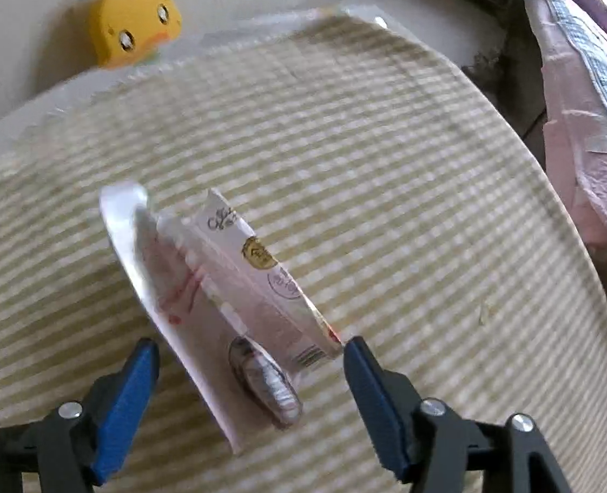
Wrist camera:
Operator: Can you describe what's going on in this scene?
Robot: A two-fingered gripper is reaching over a rounded surface covered with a beige and white checked cloth. Between its fingers lies a crumpled, pale pink wrapper with printing on it. A yellow item with a face sits beyond the far edge, and some pink and blue fabric is visible at the upper right.
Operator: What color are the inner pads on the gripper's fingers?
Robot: The pads on the gripper's fingers are blue.
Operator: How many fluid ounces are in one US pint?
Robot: 16 fluid ounces
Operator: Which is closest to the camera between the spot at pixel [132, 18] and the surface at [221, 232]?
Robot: the surface at [221, 232]
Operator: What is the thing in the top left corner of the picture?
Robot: It is a yellow object with a cartoon face that has two eyes.
